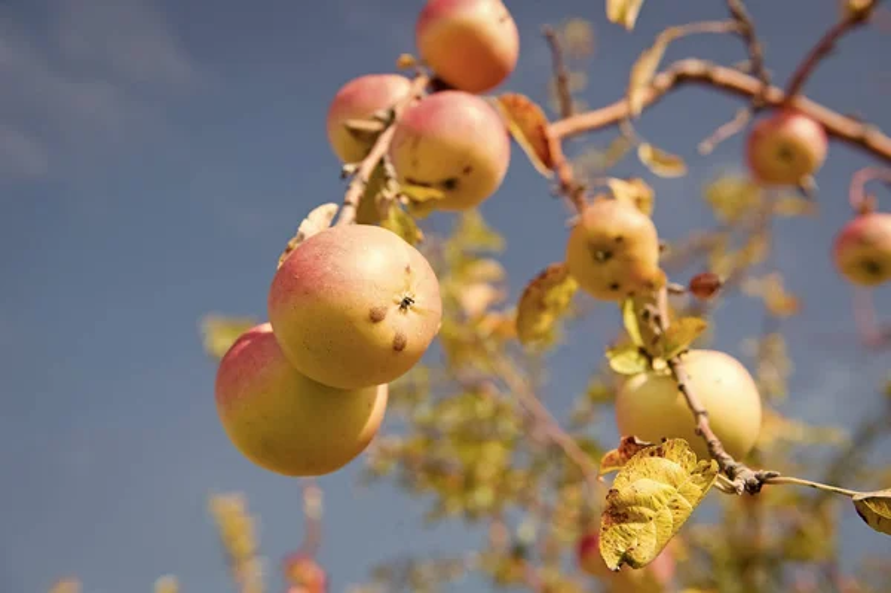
Find the depth of the spot at pixel (621,260). Report lengths in cm. Roughly is fine. Tell me briefly.
=> Somewhere near 61cm.
Tell me how far into the scene the leaf at (652,501) sits, measured from the camera. Report lengths in cm. Roughly is fine. Tell me briefly.
=> About 43cm from the camera.
how far away is the leaf at (652,501) from the red and yellow apple at (291,410)
Report lengths in cm. Roughly is fine. Tell me briefly.
=> It's about 16cm.
What's the z-distance of the ripe apple at (355,306) from the camera? Report lengths in cm. Roughly is fine. Tell me briefly.
=> About 46cm.
Farther one, the red and yellow apple at (291,410) or the spot at pixel (513,133)? Tell me briefly.
=> It would be the spot at pixel (513,133).
I'd like the distance from the camera to the spot at pixel (634,381). Report lengths in cm. Roughly is fine. Tell me briefly.
=> It's about 56cm away.
Give me the depth of the spot at pixel (363,339). Report lengths in cm. Roughly is fine. Tell me briefly.
=> It's 46cm away.
